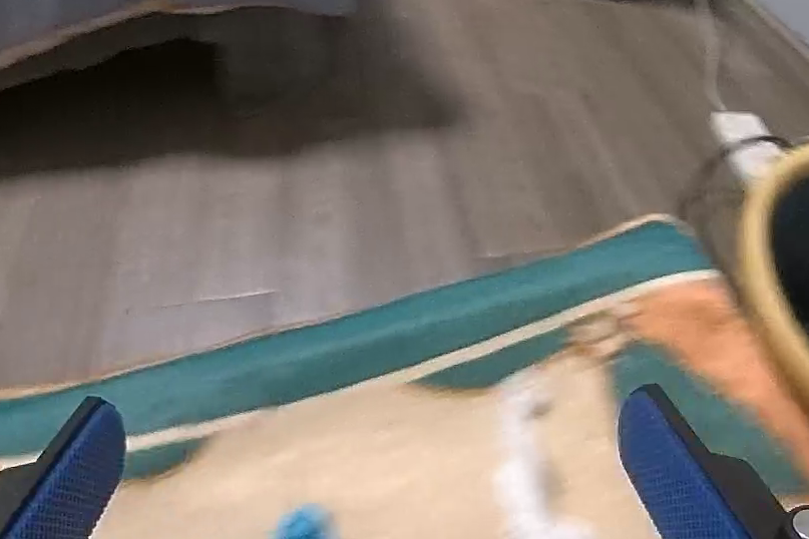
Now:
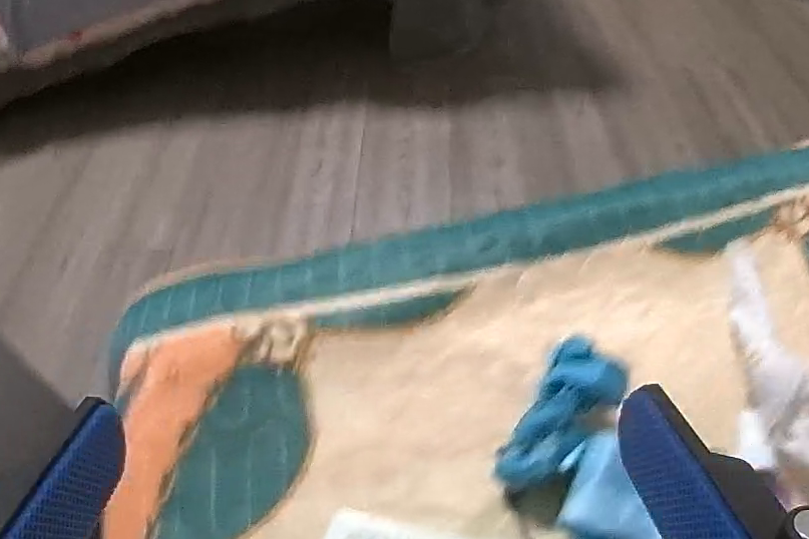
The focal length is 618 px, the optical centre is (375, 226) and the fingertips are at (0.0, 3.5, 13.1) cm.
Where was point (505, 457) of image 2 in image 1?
out of view
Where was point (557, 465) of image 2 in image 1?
out of view
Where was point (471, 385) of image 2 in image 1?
out of view
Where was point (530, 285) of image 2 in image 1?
[276, 431]
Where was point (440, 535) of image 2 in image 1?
out of view
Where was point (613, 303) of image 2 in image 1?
[364, 453]
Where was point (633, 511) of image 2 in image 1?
out of view
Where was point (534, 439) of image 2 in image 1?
out of view
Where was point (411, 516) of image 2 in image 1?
out of view
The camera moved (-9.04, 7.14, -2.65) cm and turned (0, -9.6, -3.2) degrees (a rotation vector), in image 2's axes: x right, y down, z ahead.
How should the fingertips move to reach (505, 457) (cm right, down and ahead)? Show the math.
Same point in image 1: out of view, so can't triangulate
Estimated depth ≈ 25.2 cm
Right of the camera ≈ 5.7 cm
Down from the camera ≈ 10.1 cm
Offset = (right, down, depth) - fingertips = (5.7, 10.1, 25.2) - (0.0, 3.5, 13.1) = (5.7, 6.6, 12.1) cm
Is that point where the fingertips would close? no
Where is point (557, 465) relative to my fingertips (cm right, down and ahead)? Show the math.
Same point in image 1: out of view, so can't triangulate
Estimated depth ≈ 23.6 cm
Right of the camera ≈ 7.6 cm
Down from the camera ≈ 10.0 cm
Offset = (right, down, depth) - fingertips = (7.6, 10.0, 23.6) - (0.0, 3.5, 13.1) = (7.6, 6.5, 10.5) cm
Is that point where the fingertips would close? no
